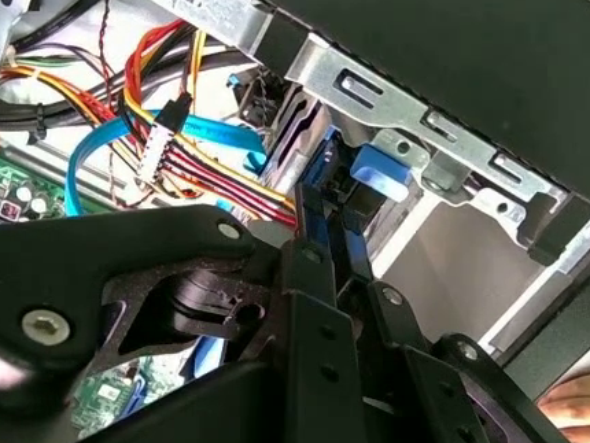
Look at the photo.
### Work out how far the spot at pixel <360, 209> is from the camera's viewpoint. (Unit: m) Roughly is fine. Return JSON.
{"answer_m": 0.17}

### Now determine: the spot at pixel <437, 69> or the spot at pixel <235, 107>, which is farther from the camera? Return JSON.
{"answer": "spot at pixel <235, 107>"}

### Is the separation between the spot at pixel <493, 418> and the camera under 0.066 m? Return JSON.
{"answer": false}

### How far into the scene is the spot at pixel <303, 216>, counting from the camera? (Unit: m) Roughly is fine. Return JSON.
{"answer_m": 0.15}

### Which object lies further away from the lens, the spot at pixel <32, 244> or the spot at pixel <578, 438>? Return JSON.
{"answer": "spot at pixel <578, 438>"}

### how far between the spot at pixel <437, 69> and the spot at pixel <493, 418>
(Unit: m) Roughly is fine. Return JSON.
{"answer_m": 0.08}

